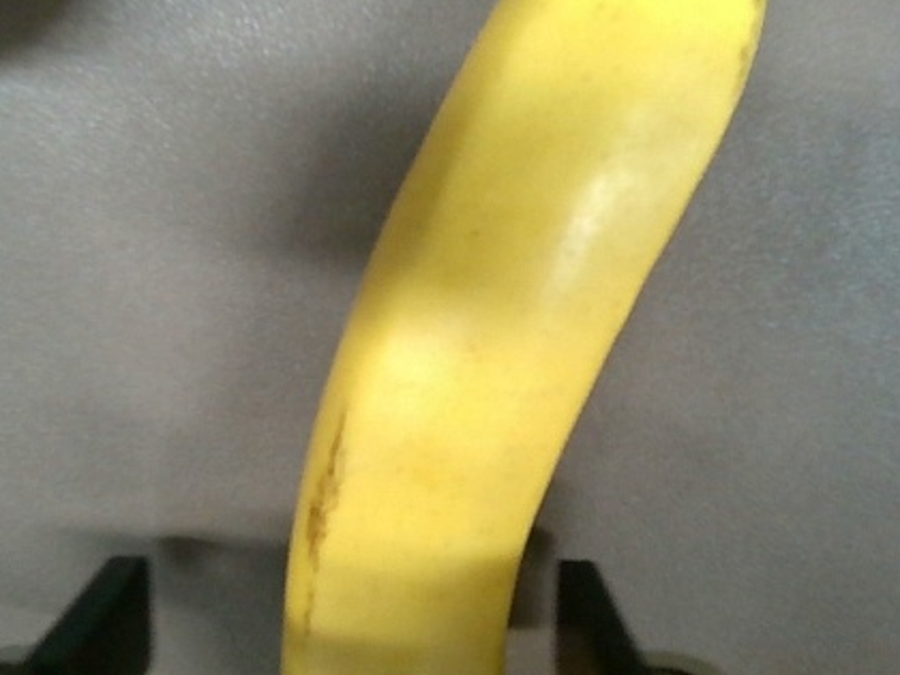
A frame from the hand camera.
### How far is the banana from the fingertips, broken down into sideways, up-down and forward-back, in mm? No need to be exact.
right by 25 millimeters; up by 60 millimeters; back by 49 millimeters

